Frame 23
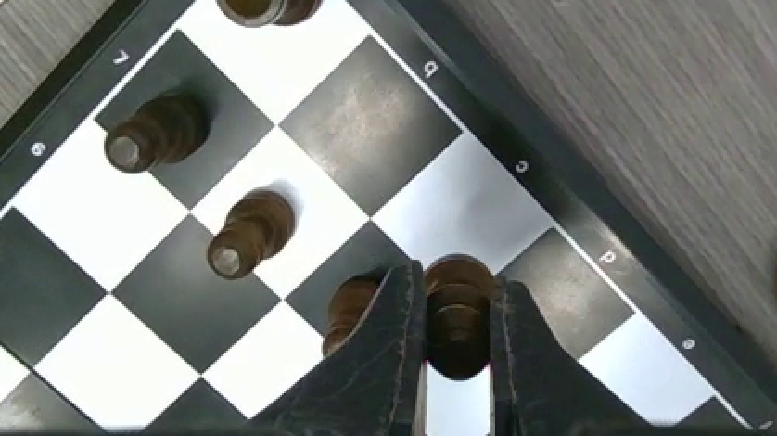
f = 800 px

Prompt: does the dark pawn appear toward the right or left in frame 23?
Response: left

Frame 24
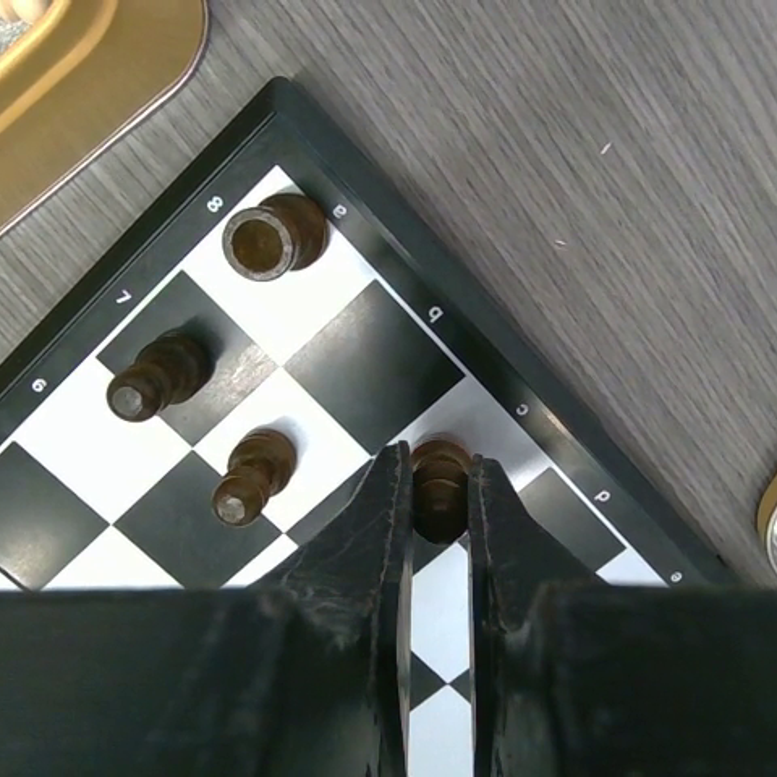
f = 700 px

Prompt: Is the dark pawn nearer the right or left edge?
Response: left

